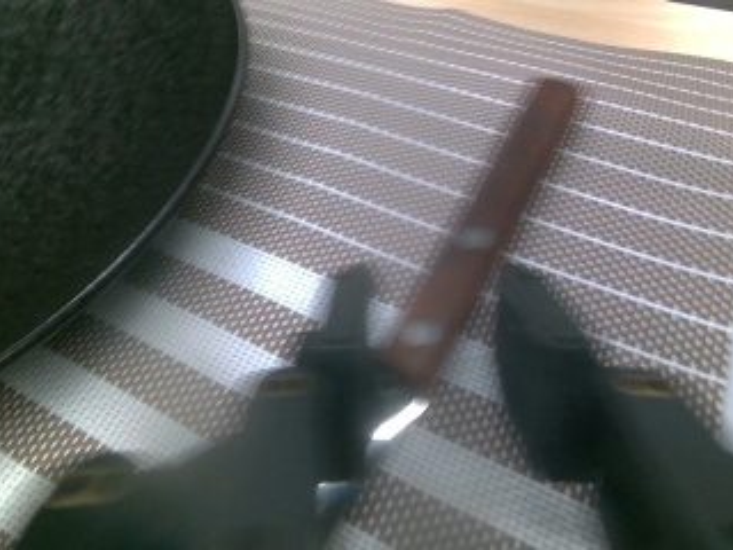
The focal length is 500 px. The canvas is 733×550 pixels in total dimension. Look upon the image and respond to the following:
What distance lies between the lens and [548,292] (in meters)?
0.09

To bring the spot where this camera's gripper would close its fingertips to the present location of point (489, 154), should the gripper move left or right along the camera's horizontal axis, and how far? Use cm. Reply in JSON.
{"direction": "right", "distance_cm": 2.1}

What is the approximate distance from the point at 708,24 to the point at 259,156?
181 millimetres

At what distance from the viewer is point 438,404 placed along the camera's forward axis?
92mm

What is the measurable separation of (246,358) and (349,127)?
0.250ft

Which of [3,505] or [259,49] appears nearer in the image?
[3,505]

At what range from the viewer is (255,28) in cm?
18.4

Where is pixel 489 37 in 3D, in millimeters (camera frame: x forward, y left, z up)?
(183, -46, 88)

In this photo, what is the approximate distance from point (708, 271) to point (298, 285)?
9.7cm

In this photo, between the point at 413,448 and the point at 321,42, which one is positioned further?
the point at 321,42

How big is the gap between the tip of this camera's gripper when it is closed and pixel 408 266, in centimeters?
1.4

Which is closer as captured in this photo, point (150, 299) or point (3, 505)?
point (3, 505)

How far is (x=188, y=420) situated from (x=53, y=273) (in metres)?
0.05

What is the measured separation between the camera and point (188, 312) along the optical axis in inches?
4.83

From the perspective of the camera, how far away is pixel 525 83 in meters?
0.16

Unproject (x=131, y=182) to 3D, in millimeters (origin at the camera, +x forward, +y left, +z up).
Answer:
(130, 60, 24)

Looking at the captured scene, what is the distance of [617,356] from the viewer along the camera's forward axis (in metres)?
0.10

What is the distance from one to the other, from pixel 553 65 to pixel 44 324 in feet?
0.54

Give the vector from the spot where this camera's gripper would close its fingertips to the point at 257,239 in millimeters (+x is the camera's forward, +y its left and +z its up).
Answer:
(20, 42, 16)

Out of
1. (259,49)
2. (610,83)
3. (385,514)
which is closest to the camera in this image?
(385,514)

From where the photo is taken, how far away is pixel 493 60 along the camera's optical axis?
169 millimetres

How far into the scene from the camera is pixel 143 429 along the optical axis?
0.11m

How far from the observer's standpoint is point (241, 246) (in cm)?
13.1

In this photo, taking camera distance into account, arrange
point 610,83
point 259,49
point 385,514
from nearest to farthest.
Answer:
point 385,514 → point 610,83 → point 259,49

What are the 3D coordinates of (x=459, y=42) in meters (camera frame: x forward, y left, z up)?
(0.179, -0.034, 0.085)

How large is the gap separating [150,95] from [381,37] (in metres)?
0.08

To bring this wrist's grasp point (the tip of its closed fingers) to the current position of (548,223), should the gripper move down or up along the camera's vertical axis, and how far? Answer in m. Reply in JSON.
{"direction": "up", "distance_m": 0.019}
